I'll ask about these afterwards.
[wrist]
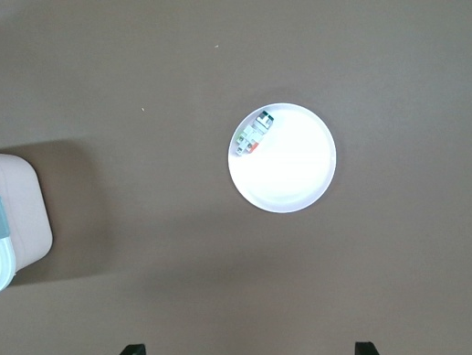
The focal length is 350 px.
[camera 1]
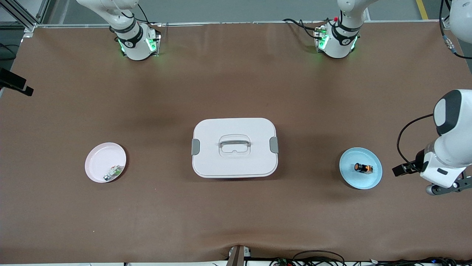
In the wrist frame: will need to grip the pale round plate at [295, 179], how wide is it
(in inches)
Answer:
7.2 inches
